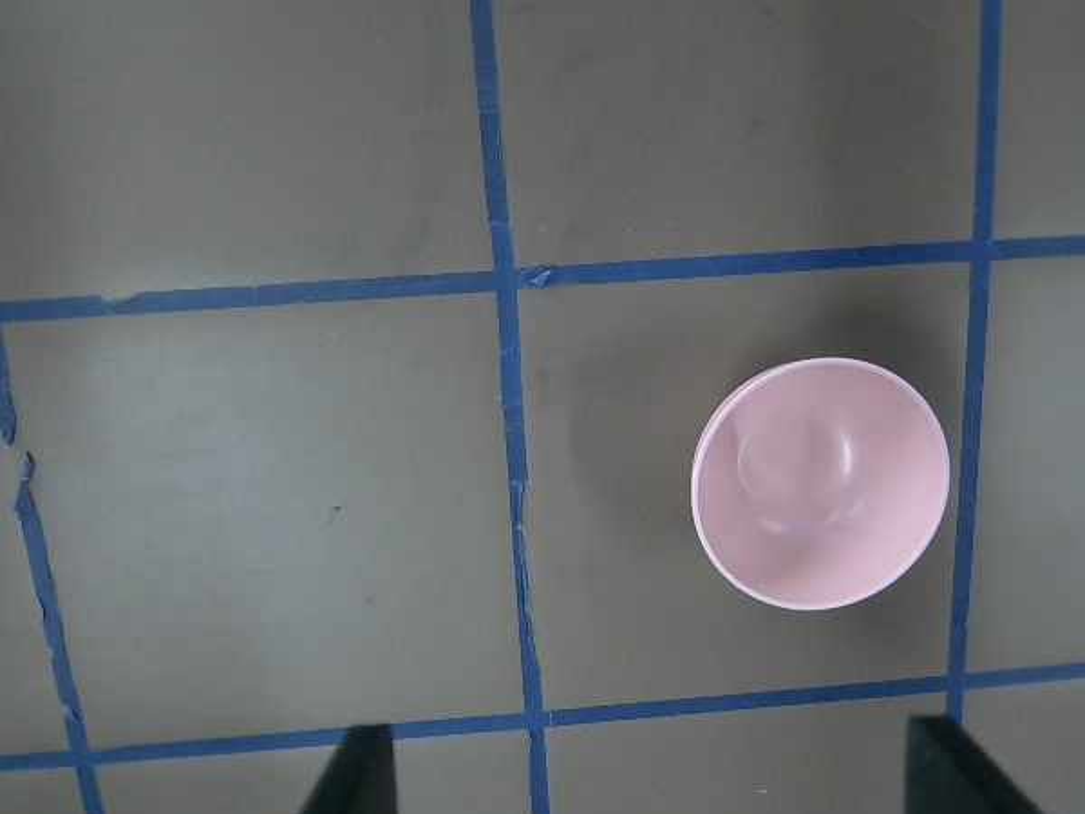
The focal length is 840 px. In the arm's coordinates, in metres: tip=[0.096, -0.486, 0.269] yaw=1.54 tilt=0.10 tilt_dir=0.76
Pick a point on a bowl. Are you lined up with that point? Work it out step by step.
Bowl: at (821, 460)
Where the gripper would land: (574, 461)
Offset right in the picture ~ 0.126 m
Offset up in the picture ~ -0.003 m
Picture right, in the arm's axes = (cos(yaw), sin(yaw)) = (cos(1.54), sin(1.54)) = (0.031, 1.000)
Picture up, in the arm's axes = (-sin(yaw), cos(yaw)) = (-1.000, 0.031)
Move = offset right * picture right + offset up * picture up = 0.126 * (0.031, 1.000) + (-0.003) * (-1.000, 0.031) = (0.007, 0.126) m
Goal = tip + move = (0.096, -0.486) + (0.007, 0.126) = (0.103, -0.360) m
Distance to move = sqrt(0.007**2 + 0.126**2) = 0.126 m
Lined up (within 0.02 m)? 0.126 >= 0.02, so no
